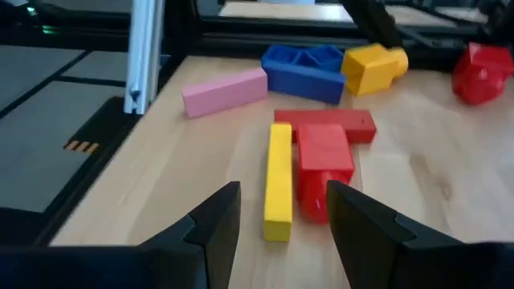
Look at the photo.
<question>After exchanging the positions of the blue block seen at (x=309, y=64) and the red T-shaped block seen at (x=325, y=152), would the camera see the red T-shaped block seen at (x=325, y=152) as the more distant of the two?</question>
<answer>Yes</answer>
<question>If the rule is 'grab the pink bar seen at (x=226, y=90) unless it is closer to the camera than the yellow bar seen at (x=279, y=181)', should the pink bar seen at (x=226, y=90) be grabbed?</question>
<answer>Yes</answer>
